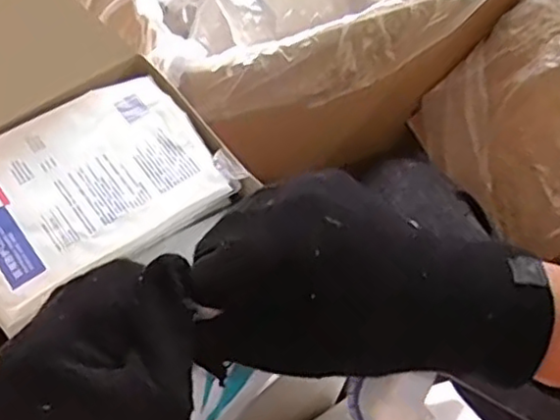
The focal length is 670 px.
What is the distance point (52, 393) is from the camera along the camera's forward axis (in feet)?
0.798

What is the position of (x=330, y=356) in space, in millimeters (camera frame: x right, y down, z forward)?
(21, 62, 284)

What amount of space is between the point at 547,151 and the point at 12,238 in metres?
0.490

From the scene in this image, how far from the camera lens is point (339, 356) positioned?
284 millimetres

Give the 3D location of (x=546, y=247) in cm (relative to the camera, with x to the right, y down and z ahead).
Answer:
(25.6, 3.6, 64.7)

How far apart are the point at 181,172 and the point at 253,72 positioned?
0.186 m

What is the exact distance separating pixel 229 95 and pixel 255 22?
109mm

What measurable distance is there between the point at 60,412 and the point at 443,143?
0.559m

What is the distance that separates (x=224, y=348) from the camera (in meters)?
0.288

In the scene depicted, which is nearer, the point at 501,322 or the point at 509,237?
the point at 501,322

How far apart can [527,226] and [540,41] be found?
0.607 ft

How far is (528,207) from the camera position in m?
0.661

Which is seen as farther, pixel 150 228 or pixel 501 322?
pixel 150 228

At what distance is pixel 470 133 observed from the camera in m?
0.695

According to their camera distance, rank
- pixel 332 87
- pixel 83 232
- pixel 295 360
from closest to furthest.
pixel 295 360, pixel 83 232, pixel 332 87

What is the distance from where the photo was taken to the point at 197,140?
1.551ft

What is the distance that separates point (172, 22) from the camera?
83.7 cm

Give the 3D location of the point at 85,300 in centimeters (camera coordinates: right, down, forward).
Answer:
(-7.6, 3.6, 26.2)

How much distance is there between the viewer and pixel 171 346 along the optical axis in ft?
0.875

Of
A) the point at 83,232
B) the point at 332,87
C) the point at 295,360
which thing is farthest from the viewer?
the point at 332,87

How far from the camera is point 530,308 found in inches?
11.41

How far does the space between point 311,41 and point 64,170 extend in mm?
286
